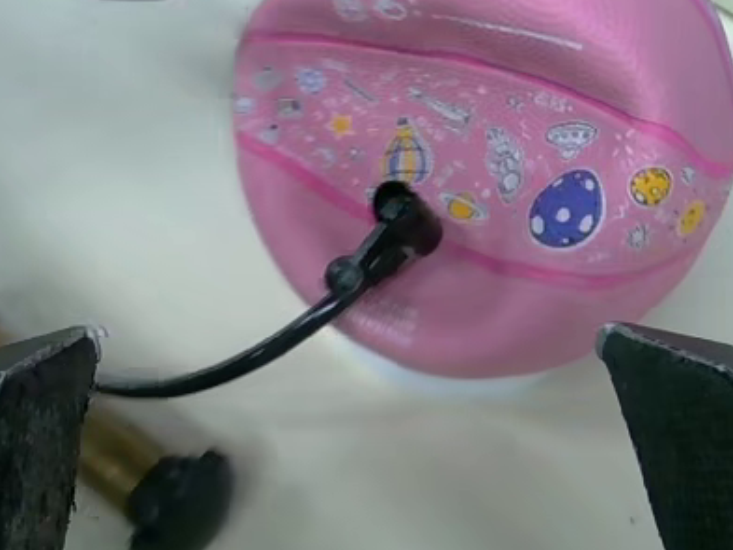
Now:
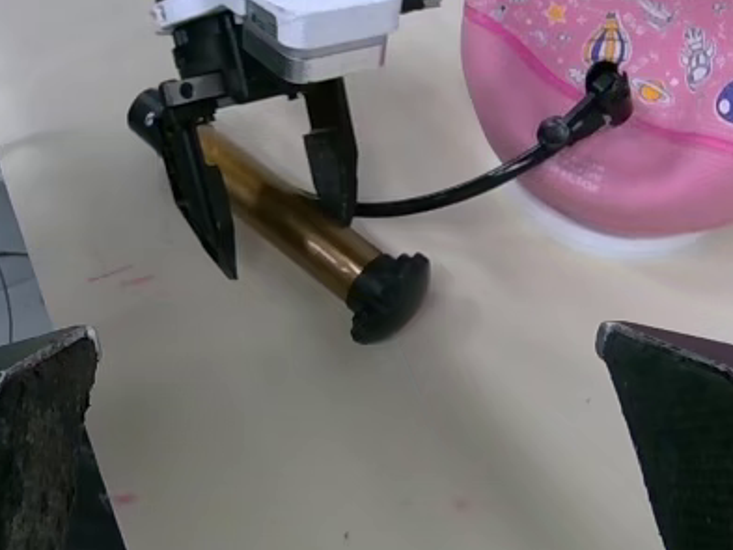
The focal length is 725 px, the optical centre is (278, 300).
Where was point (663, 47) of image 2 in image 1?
[467, 153]
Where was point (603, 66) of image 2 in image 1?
[390, 189]
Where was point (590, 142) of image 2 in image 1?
[398, 278]
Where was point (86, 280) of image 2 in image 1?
out of view
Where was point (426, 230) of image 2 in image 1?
[244, 393]
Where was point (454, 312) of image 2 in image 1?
[279, 503]
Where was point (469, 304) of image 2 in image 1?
[297, 489]
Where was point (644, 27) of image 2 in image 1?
[442, 131]
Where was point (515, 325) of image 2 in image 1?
[355, 510]
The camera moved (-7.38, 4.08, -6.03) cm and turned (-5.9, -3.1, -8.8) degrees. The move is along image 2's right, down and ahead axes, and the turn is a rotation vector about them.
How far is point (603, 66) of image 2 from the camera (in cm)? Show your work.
In image 1: (390, 189)
Lens distortion: small
Without the rotation = (390, 189) rotated by (5.9, 3.1, 8.8) degrees = (455, 132)
Disparity in x = 455 - 603 = -148 px
Pixels from centre = 455 - 278 = 177 px
Depth = (focal length * move right - pixels from centre * move ahead) / disparity = (725 * (-7.38) - 177 * (-6.03)) / (-148) = (-5350.5 - (-1067.31)) / (-148) = -4283.19 / (-148) = 28.9 cm
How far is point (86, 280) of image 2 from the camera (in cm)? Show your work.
In image 1: out of view, so can't triangulate
Estimated depth ~ 34.7 cm
